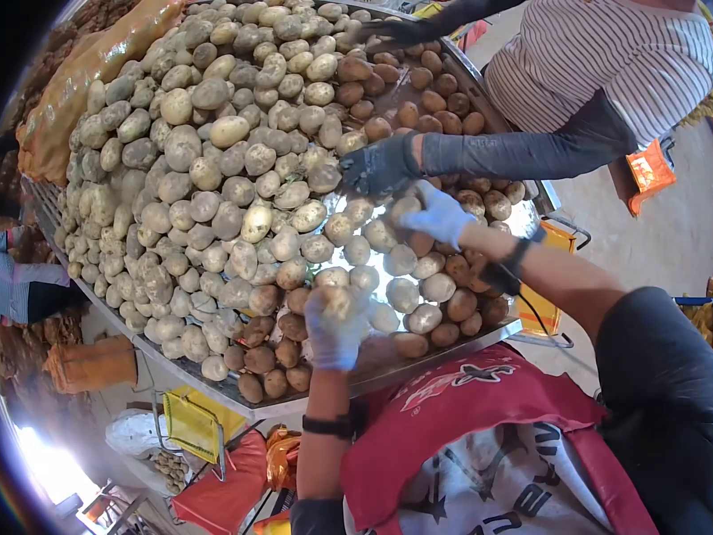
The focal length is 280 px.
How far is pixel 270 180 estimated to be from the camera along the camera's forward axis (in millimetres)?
450

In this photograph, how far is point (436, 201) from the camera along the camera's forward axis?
0.386 metres

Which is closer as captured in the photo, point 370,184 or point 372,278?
point 370,184

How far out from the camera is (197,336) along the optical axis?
461 mm

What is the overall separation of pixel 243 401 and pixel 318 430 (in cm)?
23.4

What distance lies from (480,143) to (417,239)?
8.56 inches

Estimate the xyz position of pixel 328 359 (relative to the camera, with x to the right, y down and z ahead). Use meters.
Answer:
(-0.040, 0.121, 0.350)

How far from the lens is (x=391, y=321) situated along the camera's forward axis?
47.8 cm

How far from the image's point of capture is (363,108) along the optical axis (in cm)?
49.1

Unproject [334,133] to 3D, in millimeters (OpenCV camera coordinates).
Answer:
(-47, -250, 473)

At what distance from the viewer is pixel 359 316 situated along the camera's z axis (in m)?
0.410

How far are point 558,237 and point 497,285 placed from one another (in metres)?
0.342

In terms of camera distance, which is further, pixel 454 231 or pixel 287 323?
pixel 287 323

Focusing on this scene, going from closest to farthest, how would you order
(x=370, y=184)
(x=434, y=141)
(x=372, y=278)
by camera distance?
(x=434, y=141)
(x=370, y=184)
(x=372, y=278)

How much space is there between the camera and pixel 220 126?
0.398 m

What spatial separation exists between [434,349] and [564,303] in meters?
0.273

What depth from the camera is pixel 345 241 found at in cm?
45.4

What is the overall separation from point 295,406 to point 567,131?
2.025 feet

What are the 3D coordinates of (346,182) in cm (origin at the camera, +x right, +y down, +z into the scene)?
(-1.9, -14.0, 44.1)

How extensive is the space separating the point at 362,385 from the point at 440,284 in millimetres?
243

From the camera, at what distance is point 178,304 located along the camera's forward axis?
0.466 meters

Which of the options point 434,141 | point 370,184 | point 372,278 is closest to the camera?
point 434,141
